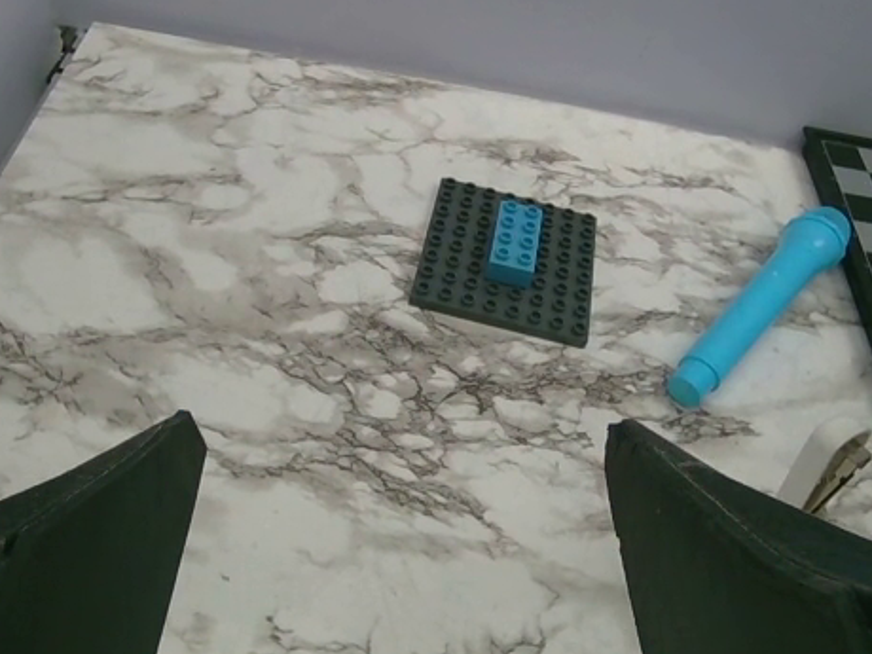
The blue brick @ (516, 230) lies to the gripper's right.
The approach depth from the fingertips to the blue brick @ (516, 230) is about 32.5 cm.
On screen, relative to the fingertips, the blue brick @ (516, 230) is higher.
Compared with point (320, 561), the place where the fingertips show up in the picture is higher.
